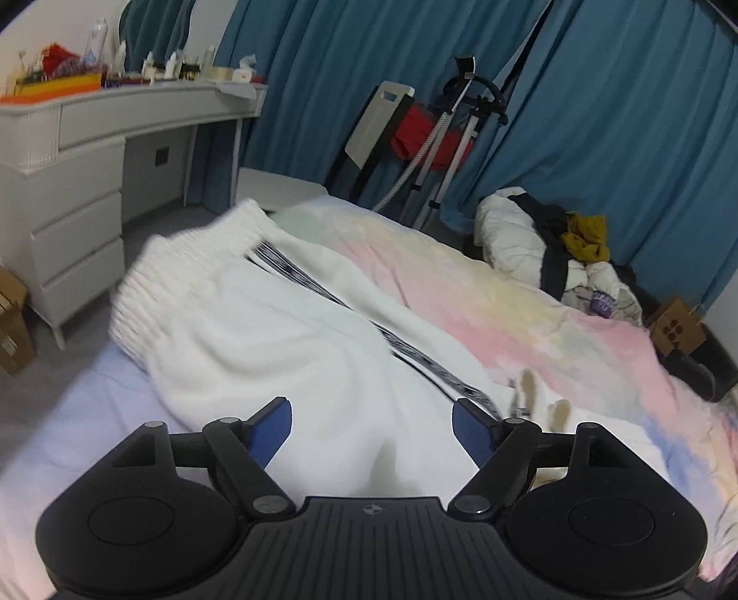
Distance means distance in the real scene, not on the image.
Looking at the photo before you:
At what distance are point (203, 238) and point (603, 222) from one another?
1579 millimetres

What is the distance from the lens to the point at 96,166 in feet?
2.234

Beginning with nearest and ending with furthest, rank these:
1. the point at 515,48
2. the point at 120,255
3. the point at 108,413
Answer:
the point at 108,413
the point at 120,255
the point at 515,48

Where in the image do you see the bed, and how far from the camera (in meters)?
(531,319), 0.608 meters

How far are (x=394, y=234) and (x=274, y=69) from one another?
1.500m

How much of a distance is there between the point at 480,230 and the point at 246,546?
1.317 meters

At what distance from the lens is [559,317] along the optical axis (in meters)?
0.652

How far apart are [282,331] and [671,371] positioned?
147.9cm

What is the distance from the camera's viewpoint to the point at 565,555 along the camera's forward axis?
0.044 meters

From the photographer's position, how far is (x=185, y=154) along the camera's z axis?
1.569 m

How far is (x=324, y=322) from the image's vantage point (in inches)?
11.16

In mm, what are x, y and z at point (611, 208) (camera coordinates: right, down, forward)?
(1201, -566, 1412)

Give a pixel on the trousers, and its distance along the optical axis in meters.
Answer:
(258, 333), 0.233 meters

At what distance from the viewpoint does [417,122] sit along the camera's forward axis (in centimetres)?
130.3

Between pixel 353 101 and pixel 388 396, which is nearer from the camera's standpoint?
pixel 388 396

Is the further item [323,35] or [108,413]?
[323,35]

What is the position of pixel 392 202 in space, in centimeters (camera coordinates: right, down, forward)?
(8.2, -55.6, 159.4)

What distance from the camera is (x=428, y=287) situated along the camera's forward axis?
20.71 inches

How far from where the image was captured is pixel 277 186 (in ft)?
4.262
